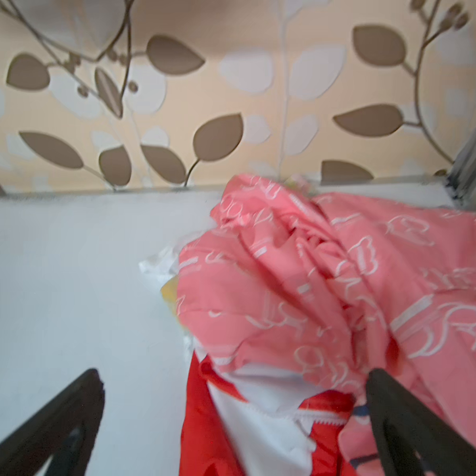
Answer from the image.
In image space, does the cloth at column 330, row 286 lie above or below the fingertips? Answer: above
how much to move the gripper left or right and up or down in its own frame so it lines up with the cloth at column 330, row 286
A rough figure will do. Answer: right by 4 inches / down by 3 inches
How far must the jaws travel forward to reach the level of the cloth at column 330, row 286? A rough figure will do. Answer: about 6 inches
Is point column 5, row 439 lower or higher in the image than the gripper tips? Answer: lower
